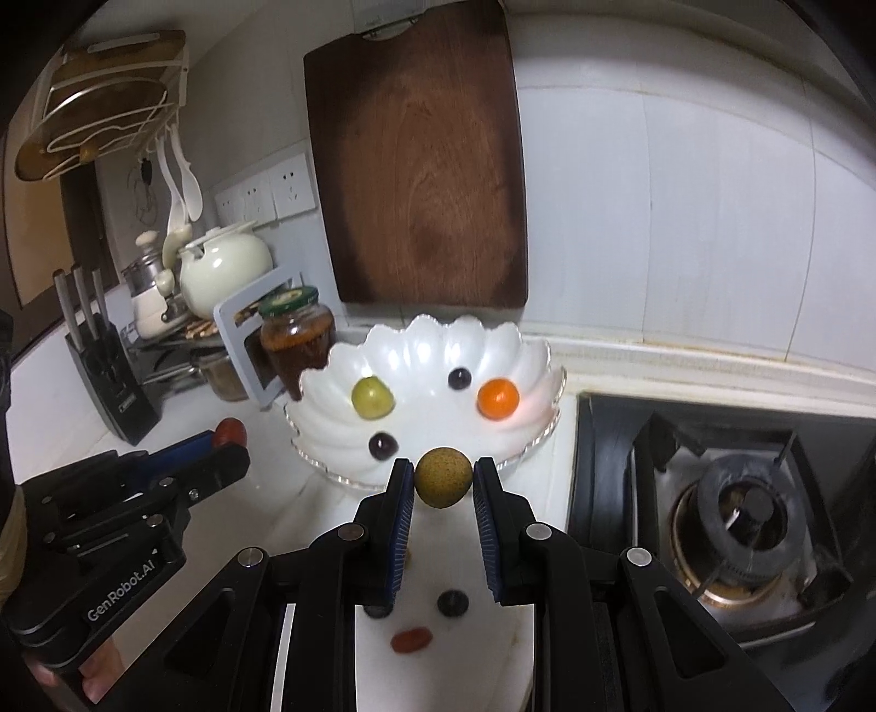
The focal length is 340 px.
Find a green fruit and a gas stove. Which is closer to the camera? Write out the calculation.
Green fruit: at (442, 475), depth: about 11.7 cm
Gas stove: at (710, 515), depth: about 17.3 cm
Compare the depths: 11.7 < 17.3
Closer: green fruit
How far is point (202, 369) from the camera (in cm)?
43.9
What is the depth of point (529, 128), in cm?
29.0
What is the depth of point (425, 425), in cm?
37.2
